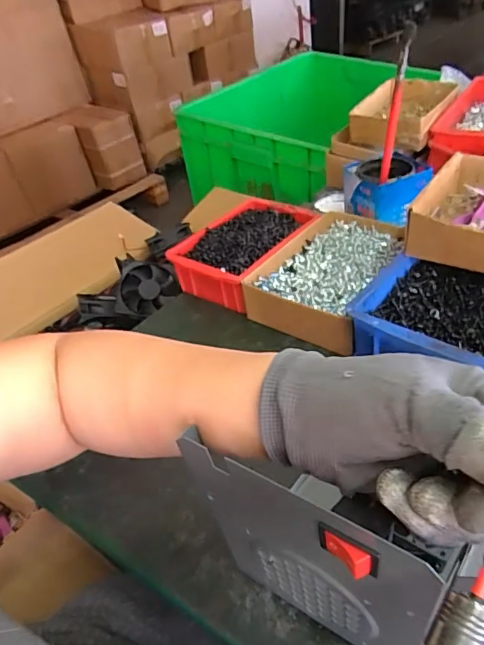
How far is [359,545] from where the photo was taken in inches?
7.62

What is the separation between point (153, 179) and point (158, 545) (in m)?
2.47

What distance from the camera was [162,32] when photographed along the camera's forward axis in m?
2.62

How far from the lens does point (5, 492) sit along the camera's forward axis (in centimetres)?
82.7

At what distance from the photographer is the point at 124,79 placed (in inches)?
104.06

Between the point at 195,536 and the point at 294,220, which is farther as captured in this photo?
the point at 294,220

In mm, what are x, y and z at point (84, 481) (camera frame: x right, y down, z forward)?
(-149, 157, 464)

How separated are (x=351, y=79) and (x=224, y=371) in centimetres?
145.2

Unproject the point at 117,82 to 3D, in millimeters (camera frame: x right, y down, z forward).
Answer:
(-563, -1103, 2648)

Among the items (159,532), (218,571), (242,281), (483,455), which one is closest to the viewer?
(483,455)

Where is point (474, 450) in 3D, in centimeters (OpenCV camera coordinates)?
(7.7, 4.3, 14.5)

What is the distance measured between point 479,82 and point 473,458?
3.008ft

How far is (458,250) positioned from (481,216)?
3.20 inches

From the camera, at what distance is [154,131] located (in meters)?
2.75

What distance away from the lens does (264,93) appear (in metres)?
1.41

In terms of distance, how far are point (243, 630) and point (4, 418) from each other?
0.23 meters

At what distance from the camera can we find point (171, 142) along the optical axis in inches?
109.70

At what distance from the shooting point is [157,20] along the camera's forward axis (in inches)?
103.48

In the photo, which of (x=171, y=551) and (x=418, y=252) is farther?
(x=418, y=252)

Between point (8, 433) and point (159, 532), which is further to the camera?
point (159, 532)

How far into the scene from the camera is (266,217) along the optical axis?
73.1 centimetres

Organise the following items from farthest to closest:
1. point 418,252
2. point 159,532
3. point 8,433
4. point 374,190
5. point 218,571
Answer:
point 374,190
point 418,252
point 159,532
point 218,571
point 8,433

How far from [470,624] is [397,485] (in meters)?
0.06
